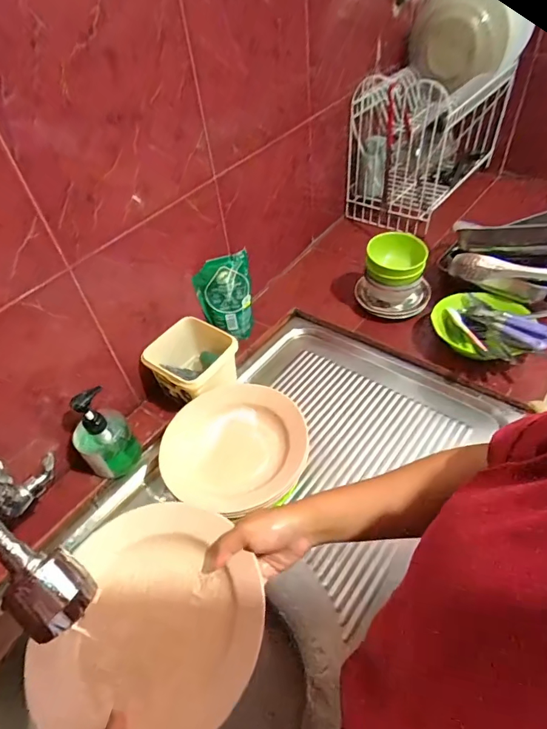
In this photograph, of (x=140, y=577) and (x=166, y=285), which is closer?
(x=140, y=577)

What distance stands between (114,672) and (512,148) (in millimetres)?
1381

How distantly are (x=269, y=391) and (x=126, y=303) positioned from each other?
26.2 cm

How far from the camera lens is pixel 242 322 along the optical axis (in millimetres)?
831

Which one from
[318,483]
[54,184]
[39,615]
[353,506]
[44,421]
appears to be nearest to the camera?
[39,615]

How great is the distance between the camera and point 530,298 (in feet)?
2.503

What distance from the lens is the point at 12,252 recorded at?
1.629ft

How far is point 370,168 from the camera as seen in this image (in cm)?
100.1

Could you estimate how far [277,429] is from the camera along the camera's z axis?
0.657 m

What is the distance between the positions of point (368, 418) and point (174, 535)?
0.411 m

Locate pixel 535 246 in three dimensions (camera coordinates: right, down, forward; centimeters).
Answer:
(44.1, -19.8, 71.3)

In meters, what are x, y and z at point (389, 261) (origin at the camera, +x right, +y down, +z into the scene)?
(0.224, -0.198, 0.819)

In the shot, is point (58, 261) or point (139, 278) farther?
point (139, 278)

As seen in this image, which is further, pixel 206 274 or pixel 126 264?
pixel 206 274

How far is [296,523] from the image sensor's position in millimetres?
430

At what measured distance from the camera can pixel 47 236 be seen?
0.522 m

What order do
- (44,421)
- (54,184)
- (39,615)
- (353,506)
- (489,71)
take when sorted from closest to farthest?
(39,615) < (353,506) < (54,184) < (44,421) < (489,71)

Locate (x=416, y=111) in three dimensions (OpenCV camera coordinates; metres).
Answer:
(0.318, -0.563, 0.945)

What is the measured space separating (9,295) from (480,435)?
28.03 inches

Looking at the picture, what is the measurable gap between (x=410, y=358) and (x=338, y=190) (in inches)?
19.88

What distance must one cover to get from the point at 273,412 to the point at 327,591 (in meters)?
0.263

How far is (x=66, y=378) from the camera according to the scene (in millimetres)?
612

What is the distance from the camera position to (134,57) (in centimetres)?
55.6
